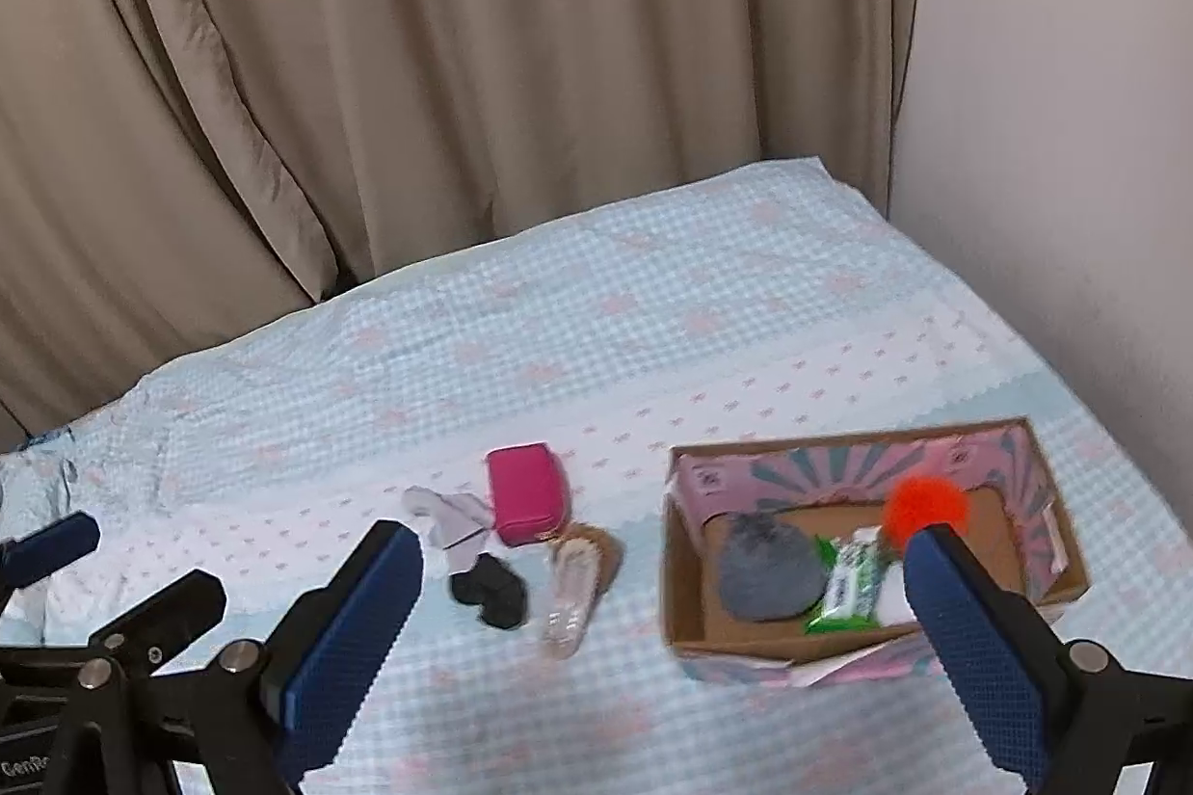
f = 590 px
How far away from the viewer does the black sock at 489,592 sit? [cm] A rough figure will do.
Approximately 48 cm.

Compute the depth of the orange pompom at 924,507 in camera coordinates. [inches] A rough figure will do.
The depth is 17 in.

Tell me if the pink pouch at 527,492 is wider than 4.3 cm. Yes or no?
Yes.

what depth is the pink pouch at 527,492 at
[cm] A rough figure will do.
The depth is 54 cm.

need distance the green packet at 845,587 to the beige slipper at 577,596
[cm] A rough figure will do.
Around 22 cm, point to point.

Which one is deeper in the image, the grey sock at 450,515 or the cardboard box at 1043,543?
The grey sock.

